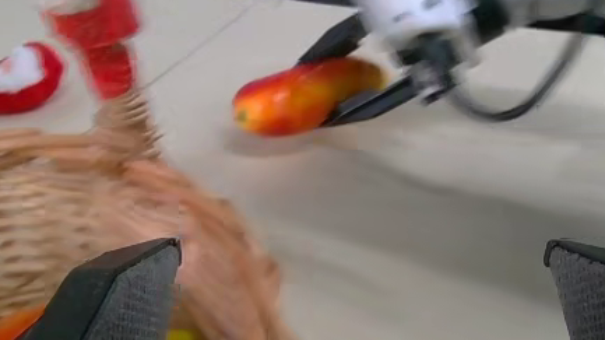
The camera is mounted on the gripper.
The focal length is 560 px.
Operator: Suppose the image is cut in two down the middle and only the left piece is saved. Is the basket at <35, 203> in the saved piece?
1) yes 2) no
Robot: 1
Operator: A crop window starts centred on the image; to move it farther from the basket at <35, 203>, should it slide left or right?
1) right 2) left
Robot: 1
